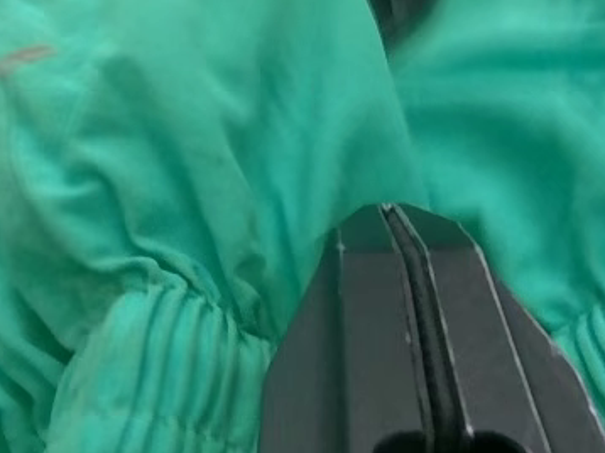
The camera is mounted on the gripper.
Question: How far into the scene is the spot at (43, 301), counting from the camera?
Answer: 4 inches.

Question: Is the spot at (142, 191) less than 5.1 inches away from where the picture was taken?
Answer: Yes

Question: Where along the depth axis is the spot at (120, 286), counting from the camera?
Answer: 3 inches or so.

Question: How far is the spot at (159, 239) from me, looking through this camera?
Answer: Its depth is about 3 inches.

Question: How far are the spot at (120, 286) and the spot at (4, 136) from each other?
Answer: Just about 1 inch.

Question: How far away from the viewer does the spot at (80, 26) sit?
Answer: I'd say 4 inches.

